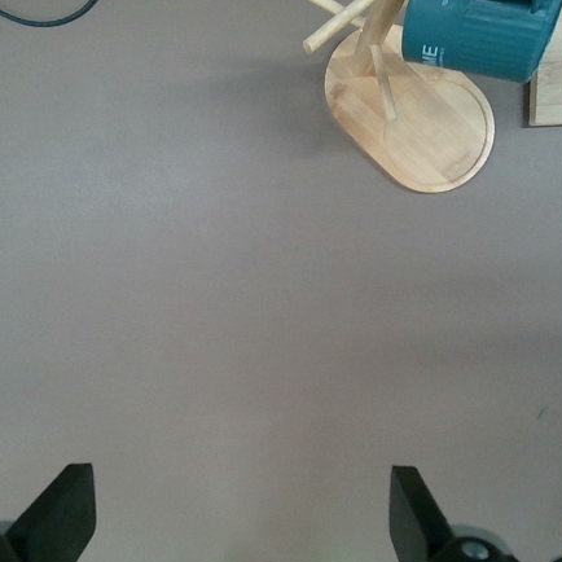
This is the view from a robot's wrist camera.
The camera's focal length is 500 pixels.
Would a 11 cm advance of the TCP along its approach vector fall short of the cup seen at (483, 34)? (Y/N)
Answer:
Y
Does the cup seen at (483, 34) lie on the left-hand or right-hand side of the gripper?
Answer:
right
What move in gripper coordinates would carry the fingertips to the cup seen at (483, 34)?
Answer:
right 15.8 cm; up 23.7 cm; forward 20.9 cm
